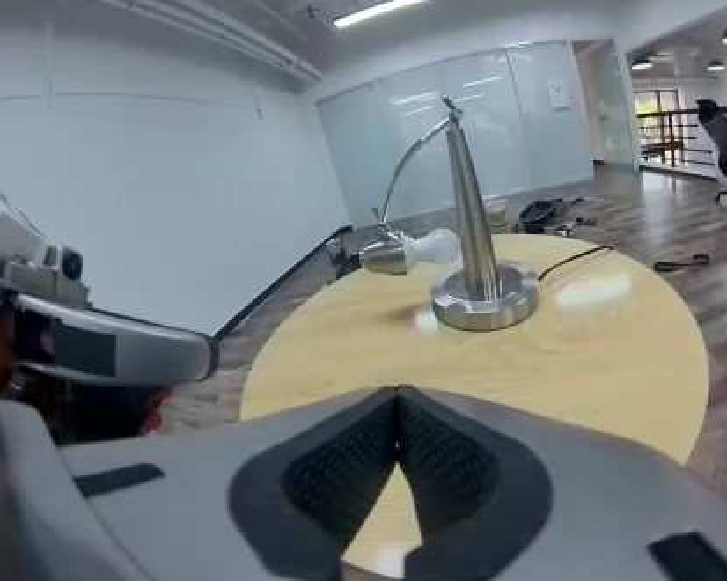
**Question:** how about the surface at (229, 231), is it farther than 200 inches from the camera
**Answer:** No.

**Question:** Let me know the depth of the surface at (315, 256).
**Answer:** I'd estimate 399.3 centimeters.

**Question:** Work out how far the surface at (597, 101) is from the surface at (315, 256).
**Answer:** Approximately 597.5 centimeters.

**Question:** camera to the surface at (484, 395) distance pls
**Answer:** It's about 22.6 centimeters away.

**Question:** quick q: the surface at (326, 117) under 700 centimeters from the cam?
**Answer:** Yes.

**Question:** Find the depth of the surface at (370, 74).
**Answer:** It's about 353.9 centimeters away.

